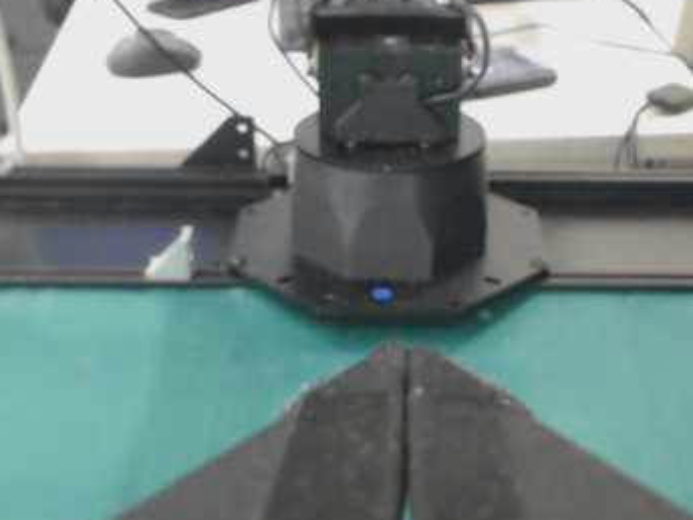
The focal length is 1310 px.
Q1. Figure out the depth difference between the surface at (x=69, y=127) and the closer surface at (x=387, y=63)
A1. I'd say 13.2 in.

Q2. Need depth of the surface at (x=490, y=115) from the camera.
A2. Looks like 44.8 in.

Q3. Please determine how far apart the surface at (x=490, y=115) and the surface at (x=35, y=186) are.
A3. roughly 16.0 in

